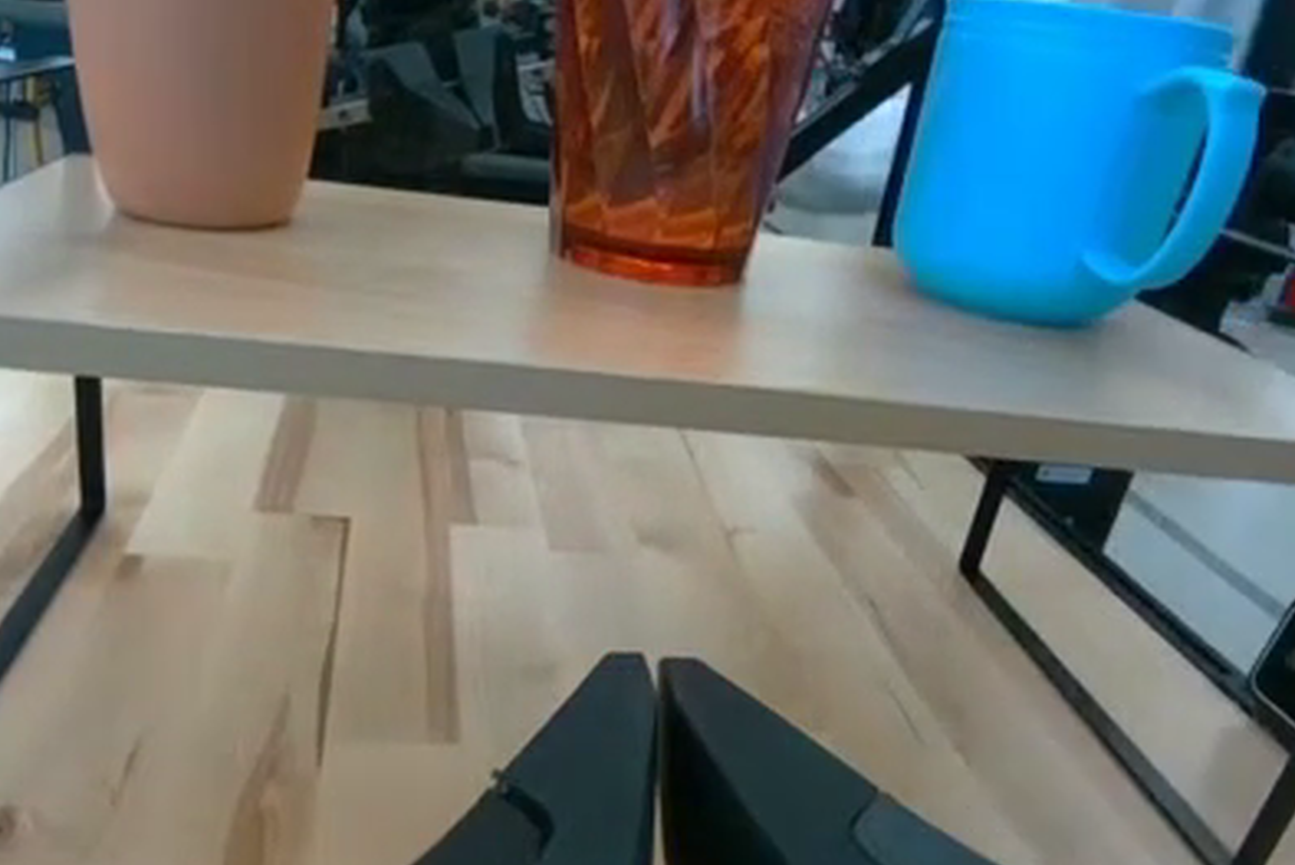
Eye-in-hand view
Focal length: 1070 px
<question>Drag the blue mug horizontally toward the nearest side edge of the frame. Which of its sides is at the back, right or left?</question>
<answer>left</answer>
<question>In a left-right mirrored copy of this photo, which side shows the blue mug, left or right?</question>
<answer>left</answer>
